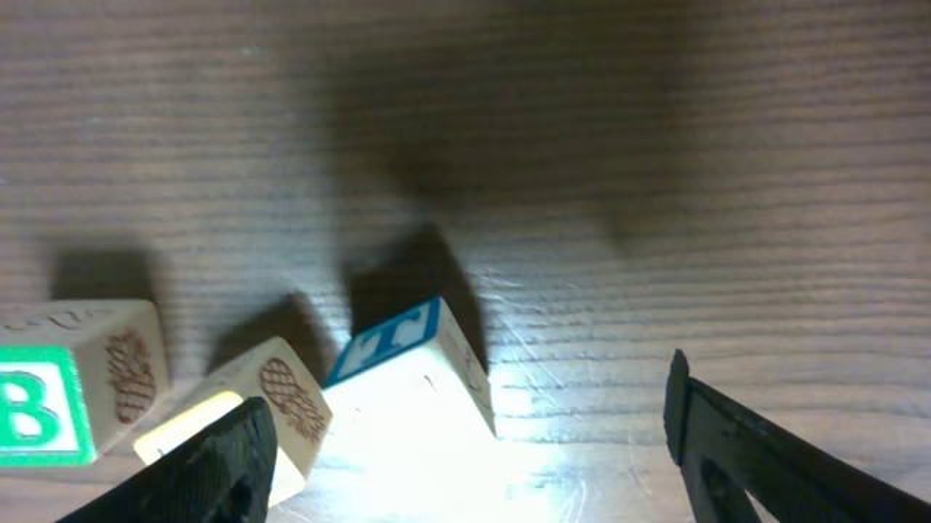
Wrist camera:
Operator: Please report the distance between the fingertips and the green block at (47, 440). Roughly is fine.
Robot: ~9 cm
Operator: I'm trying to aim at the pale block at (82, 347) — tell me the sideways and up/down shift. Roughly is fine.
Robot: 8 cm left, 1 cm up
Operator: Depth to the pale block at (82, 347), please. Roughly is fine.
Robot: ~10 cm
